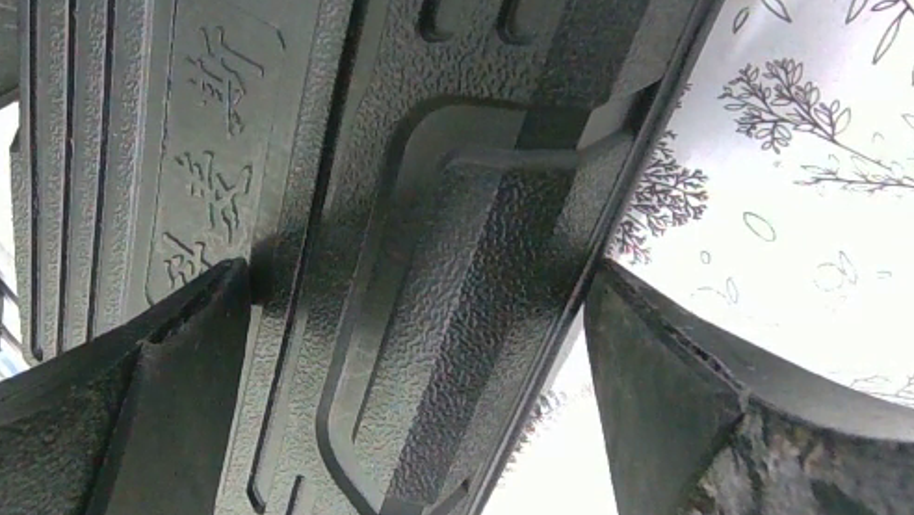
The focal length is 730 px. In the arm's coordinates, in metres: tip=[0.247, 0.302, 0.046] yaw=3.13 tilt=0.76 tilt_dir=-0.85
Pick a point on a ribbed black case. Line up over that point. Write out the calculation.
Ribbed black case: at (381, 101)
Where the gripper would land: (419, 274)
Gap right in the picture ≈ 0.007 m, after correcting for the viewing angle (in raw pixels, the point is left of the landing spot)
Gap up in the picture ≈ 0.041 m
Picture right, in the arm's axes = (cos(yaw), sin(yaw)) = (cos(3.13), sin(3.13)) = (-1.000, 0.012)
Picture up, in the arm's axes = (-sin(yaw), cos(yaw)) = (-0.012, -1.000)
Move = gap right × picture right + gap up × picture up = 0.007 × (-1.000, 0.012) + 0.041 × (-0.012, -1.000) = (-0.007, -0.041) m
Goal = tip + move = (0.247, 0.302) + (-0.007, -0.041) = (0.240, 0.261) m
Length of the move = √((-0.007)² + (-0.041)²) = 0.042 m
Lined up before moving (within 0.02 m)? 0.042 ≥ 0.02, so no
